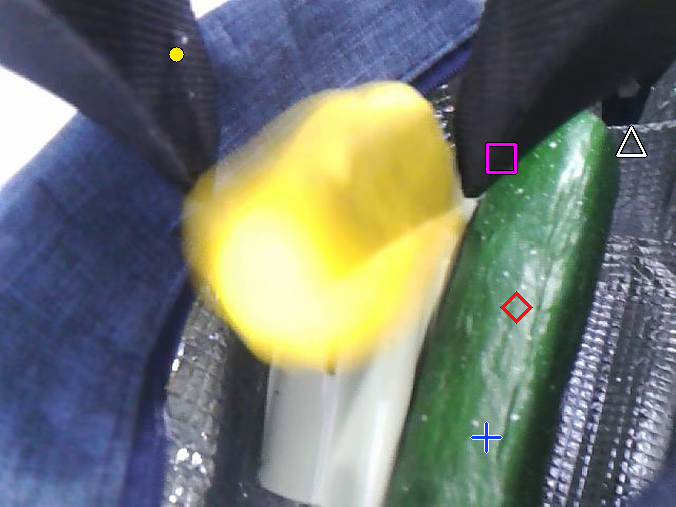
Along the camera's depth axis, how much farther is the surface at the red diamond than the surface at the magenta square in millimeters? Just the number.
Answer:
56
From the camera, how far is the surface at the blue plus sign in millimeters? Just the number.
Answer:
139
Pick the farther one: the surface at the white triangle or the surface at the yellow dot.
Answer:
surface at the white triangle
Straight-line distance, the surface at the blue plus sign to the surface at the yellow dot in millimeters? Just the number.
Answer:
116
